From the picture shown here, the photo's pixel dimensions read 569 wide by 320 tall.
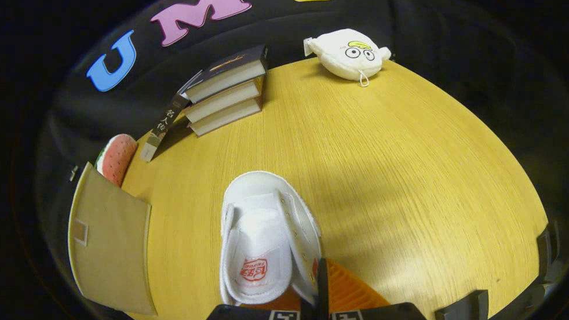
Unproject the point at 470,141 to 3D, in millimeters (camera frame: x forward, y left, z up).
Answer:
(175, -260, 46)

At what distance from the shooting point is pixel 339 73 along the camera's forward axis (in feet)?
1.12

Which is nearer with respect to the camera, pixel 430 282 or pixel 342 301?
pixel 342 301

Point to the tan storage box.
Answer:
(109,243)

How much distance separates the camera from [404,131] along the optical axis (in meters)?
0.23

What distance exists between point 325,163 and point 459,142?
201 mm

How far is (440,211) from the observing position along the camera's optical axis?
13.9 cm

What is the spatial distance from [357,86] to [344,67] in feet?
0.18

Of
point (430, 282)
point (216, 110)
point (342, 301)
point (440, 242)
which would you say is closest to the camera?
point (342, 301)

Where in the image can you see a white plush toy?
[346,54]

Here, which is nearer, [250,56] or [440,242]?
[440,242]

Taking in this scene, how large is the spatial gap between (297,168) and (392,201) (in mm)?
128

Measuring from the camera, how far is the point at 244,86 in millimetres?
331

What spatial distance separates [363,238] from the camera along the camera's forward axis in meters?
0.16

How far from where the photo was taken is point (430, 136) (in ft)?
0.68

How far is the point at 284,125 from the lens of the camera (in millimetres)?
325

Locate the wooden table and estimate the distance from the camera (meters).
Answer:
(416, 162), 0.190 meters

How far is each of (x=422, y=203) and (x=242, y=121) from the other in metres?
0.35

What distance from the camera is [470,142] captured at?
17.4 centimetres

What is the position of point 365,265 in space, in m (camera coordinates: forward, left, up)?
(0.136, -0.072, -0.109)
